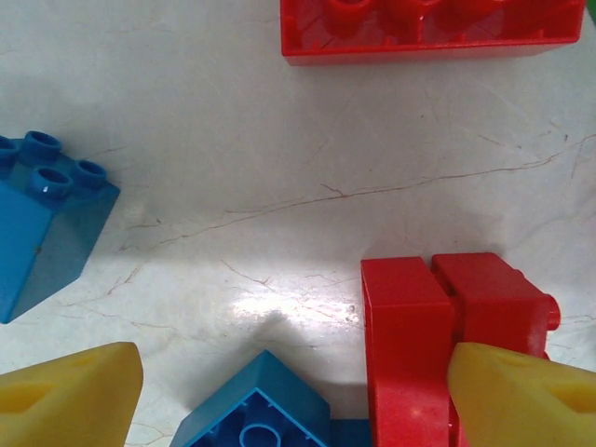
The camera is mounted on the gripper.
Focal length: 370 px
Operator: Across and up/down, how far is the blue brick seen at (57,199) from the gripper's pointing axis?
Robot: 0.062 m to the left; 0.037 m up
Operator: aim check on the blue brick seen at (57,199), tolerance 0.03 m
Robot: no
